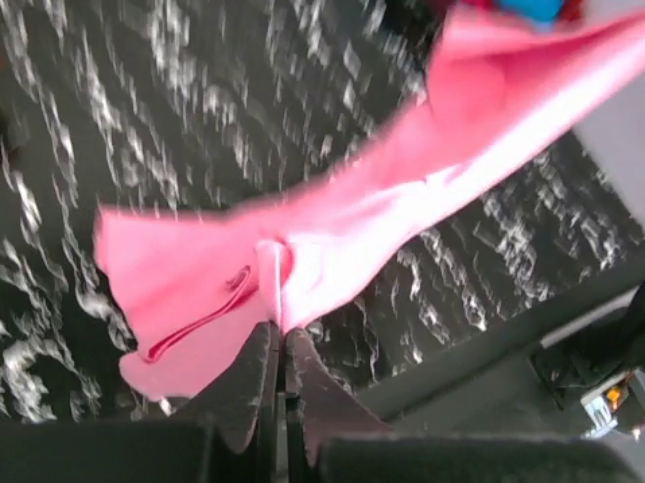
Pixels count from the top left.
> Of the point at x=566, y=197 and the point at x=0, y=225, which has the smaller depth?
The point at x=0, y=225.
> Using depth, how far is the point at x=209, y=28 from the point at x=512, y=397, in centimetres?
60 centimeters.
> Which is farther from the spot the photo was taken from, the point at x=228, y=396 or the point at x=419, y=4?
The point at x=419, y=4.
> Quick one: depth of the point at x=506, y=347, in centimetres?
65 centimeters.
